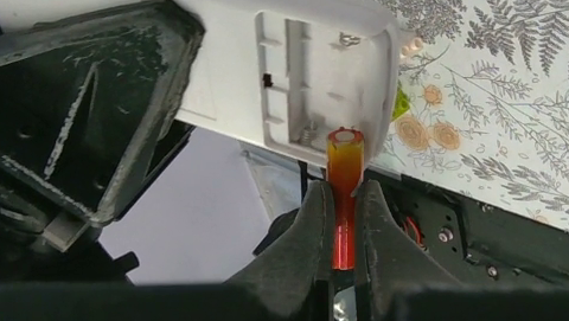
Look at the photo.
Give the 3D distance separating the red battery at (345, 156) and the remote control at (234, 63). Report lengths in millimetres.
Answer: 40
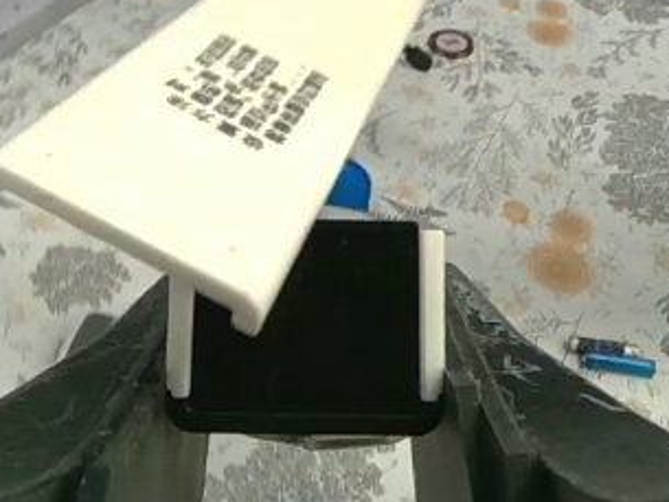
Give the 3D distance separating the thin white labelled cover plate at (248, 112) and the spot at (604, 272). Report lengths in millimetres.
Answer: 559
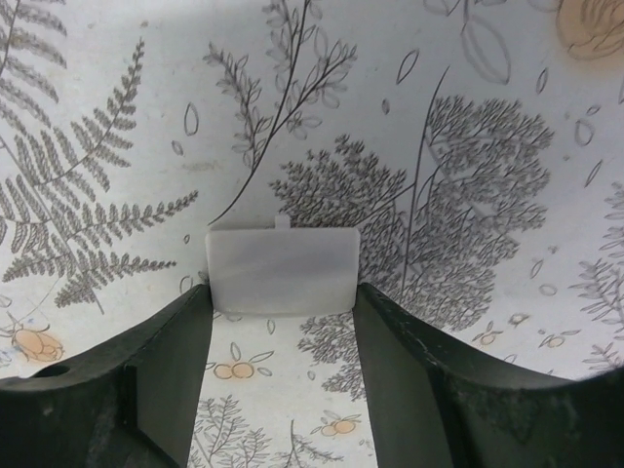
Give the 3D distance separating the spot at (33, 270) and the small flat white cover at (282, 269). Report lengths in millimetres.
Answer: 86
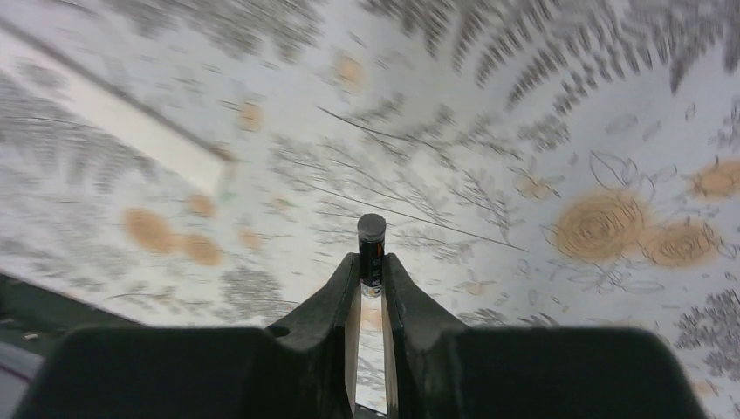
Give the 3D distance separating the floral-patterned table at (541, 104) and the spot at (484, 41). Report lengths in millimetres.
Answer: 39
